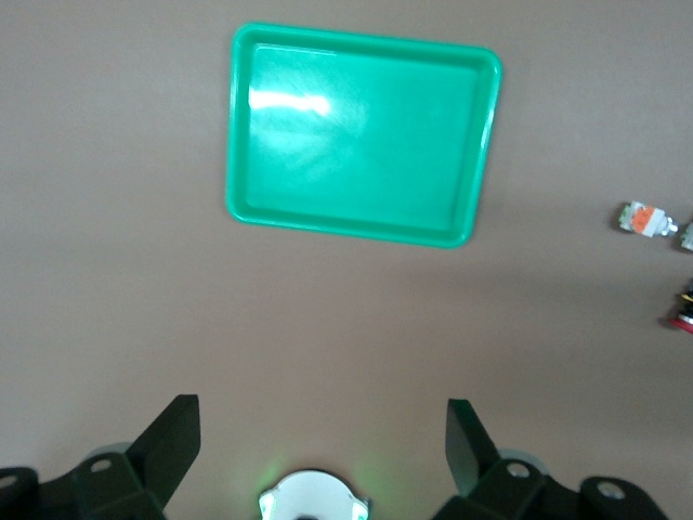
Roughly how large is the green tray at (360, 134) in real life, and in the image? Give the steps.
Real size ≈ 33.5 cm
Opposite edges: (230, 122), (486, 150)
Size in the image = √((486 − 230)² + (150 − 122)²) = 258 px
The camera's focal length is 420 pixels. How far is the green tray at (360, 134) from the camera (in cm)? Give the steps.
Depth = focal length × real size / size in the image = 420 × 33.5 / 258 = 54.5 cm
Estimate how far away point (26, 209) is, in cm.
61.7
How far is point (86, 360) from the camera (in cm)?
68.3
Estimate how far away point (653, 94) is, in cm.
53.4
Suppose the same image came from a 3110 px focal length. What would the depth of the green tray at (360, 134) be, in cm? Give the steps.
Depth = focal length × real size / size in the image = 3110 × 33.5 / 258 = 403.8 cm
